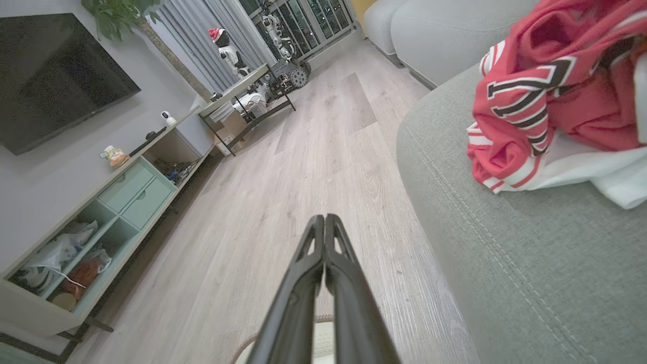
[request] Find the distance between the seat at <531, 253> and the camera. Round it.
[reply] 0.2 metres
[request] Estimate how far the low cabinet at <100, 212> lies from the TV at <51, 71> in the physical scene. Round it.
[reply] 1.1 metres
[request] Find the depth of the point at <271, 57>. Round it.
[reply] 3.5 metres
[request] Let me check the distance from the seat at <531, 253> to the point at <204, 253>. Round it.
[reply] 1.3 metres
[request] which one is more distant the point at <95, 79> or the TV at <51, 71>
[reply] the point at <95, 79>
